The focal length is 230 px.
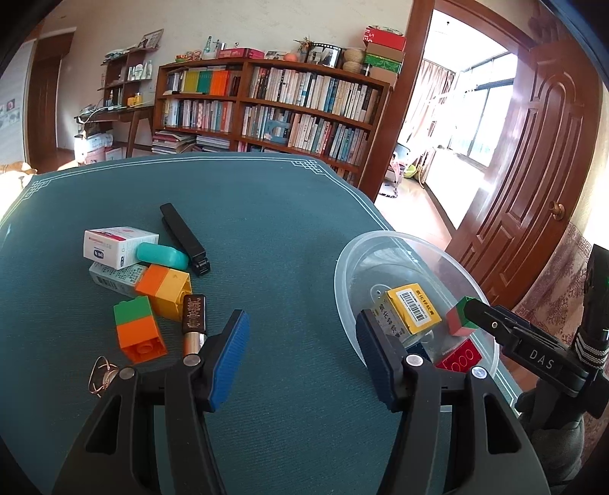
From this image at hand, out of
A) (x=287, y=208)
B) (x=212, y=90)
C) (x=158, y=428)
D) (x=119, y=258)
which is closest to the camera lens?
(x=158, y=428)

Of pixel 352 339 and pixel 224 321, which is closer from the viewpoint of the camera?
pixel 352 339

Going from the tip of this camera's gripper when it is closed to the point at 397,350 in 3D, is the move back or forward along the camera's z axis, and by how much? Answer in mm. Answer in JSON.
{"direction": "back", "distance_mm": 49}

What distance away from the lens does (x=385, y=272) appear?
0.901ft

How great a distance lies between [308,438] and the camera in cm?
12.8

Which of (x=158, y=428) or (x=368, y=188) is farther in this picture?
(x=368, y=188)

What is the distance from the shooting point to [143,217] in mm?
254

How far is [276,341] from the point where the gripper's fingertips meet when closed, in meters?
0.068

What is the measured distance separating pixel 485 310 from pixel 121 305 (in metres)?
0.285

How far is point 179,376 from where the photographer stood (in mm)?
64

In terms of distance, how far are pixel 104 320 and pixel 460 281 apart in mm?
413

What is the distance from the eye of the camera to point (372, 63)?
862 mm

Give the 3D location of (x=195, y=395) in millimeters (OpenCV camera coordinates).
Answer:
(-34, 45, 60)

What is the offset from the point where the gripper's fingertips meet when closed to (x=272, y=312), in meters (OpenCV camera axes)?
(-0.025, 0.018, 0.074)

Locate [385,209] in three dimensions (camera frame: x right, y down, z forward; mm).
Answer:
(964, -504, 2504)

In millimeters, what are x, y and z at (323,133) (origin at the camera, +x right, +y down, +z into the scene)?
(128, -675, 1183)

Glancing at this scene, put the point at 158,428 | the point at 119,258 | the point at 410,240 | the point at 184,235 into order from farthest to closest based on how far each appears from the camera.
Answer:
the point at 410,240 > the point at 184,235 > the point at 119,258 > the point at 158,428

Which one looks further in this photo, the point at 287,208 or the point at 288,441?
the point at 287,208

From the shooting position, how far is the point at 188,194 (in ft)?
1.042

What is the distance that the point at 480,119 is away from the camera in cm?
215.0

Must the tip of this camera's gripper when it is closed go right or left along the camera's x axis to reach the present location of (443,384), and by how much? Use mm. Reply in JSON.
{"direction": "right", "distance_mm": 51}

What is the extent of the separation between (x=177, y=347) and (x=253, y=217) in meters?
0.197

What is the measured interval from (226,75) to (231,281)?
5.049ft

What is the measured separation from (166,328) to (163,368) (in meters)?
0.036

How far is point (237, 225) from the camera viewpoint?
28.5cm

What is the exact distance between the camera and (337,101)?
106.1 centimetres

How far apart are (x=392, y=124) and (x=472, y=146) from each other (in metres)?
2.446
